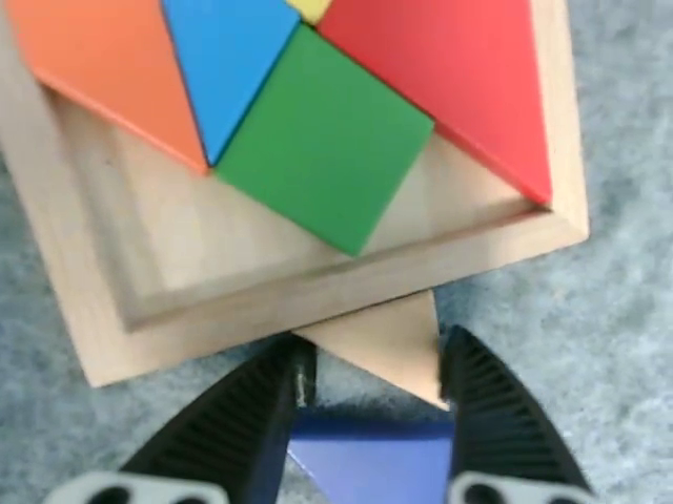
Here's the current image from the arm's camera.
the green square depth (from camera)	9.8 cm
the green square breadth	3.4 cm
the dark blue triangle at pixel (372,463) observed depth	12.1 cm
